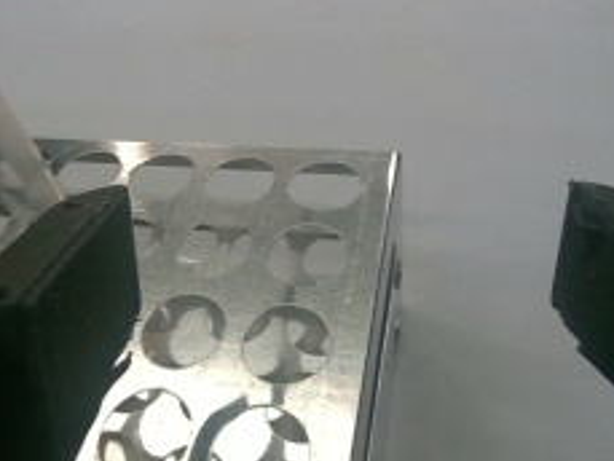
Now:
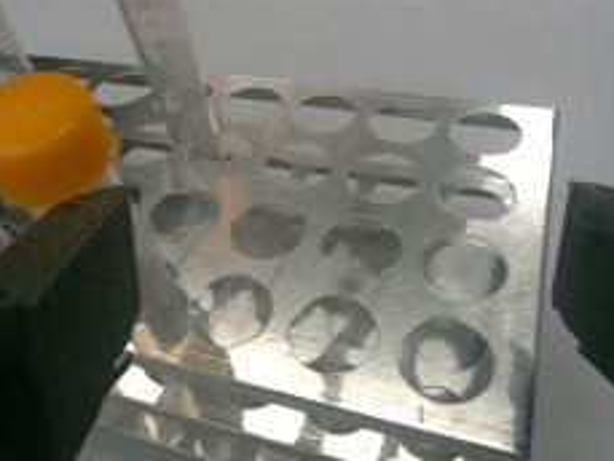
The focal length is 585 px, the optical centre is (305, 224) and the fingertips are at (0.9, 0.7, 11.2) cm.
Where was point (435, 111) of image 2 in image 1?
[274, 162]
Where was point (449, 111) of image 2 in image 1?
[288, 161]
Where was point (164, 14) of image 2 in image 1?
out of view
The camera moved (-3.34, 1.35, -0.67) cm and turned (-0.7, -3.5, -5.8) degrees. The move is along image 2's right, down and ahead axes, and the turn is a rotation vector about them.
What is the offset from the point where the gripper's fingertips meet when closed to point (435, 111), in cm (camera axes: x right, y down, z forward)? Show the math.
Same point in image 1: (274, 162)
Lens distortion: small
With the camera's turn undone = (274, 162) rotated by (0.7, 3.5, 5.8) degrees = (316, 154)
Parallax in x = 316 - 435 = -119 px
Pixels from centre = 316 - 305 = 11 px
Depth = (focal length * move right - pixels from centre * move ahead) / parallax = (585 * (-3.34) - 11 * (-0.67)) / (-119) = (-1953.9 - (-7.37)) / (-119) = -1946.53 / (-119) = 16.4 cm
Right of the camera = (x - centre x) * depth / focal length = (435 - 305) * 16.4 / 585 = 3.6 cm
Down from the camera = (y - centre y) * depth / focal length = (111 - 224) * 16.4 / 585 = -3.2 cm
From the fingertips = (right, down, depth) - fingertips = (3.6, -3.2, 16.4) - (0.9, 0.7, 11.2) = (2.7, -3.9, 5.2) cm
Between the fingers? no
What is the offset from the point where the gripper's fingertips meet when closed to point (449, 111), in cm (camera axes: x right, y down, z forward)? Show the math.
Same point in image 1: (288, 161)
Lens distortion: small
With the camera's turn undone = (288, 161) rotated by (0.7, 3.5, 5.8) degrees = (331, 154)
Parallax in x = 331 - 449 = -118 px
Pixels from centre = 331 - 305 = 26 px
Depth = (focal length * move right - pixels from centre * move ahead) / parallax = (585 * (-3.34) - 26 * (-0.67)) / (-118) = (-1953.9 - (-17.42)) / (-118) = -1936.48 / (-118) = 16.4 cm
Right of the camera = (x - centre x) * depth / focal length = (449 - 305) * 16.4 / 585 = 4.0 cm
Down from the camera = (y - centre y) * depth / focal length = (111 - 224) * 16.4 / 585 = -3.2 cm
From the fingertips = (right, down, depth) - fingertips = (4.0, -3.2, 16.4) - (0.9, 0.7, 11.2) = (3.1, -3.9, 5.2) cm
Between the fingers? no
